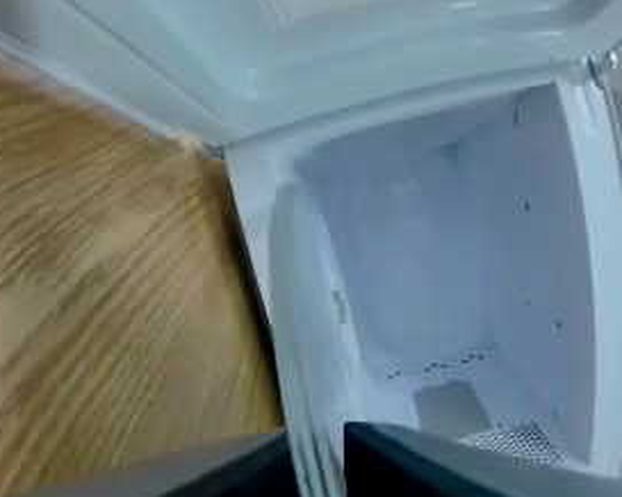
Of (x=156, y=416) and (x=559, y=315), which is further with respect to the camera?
(x=559, y=315)

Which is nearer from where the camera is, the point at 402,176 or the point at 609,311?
the point at 609,311

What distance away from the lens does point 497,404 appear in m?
0.309

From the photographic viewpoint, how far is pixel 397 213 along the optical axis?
1.462 ft

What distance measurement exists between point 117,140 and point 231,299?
113mm

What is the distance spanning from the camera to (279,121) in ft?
0.570

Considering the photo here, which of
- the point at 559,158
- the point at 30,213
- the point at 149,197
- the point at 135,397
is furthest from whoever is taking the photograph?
the point at 559,158

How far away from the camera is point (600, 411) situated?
18.2cm

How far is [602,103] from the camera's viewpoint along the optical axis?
6.30 inches

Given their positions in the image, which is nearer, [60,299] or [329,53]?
[60,299]

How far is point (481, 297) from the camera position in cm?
42.9

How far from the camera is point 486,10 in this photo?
0.376ft

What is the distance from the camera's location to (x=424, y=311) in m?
0.451

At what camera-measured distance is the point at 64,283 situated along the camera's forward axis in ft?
0.317

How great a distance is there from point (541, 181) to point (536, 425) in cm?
22.0

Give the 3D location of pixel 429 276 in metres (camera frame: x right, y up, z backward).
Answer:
(0.159, -0.038, -0.445)

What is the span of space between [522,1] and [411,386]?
1.318 ft

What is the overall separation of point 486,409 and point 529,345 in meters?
0.082

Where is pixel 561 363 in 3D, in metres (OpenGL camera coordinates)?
(0.214, -0.097, -0.243)

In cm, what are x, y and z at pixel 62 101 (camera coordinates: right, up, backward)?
(-9.1, 5.4, -10.7)

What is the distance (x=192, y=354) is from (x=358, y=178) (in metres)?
0.342

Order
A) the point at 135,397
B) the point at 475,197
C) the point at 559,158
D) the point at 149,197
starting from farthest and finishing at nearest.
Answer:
the point at 475,197
the point at 559,158
the point at 149,197
the point at 135,397

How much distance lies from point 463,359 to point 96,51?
0.474 metres
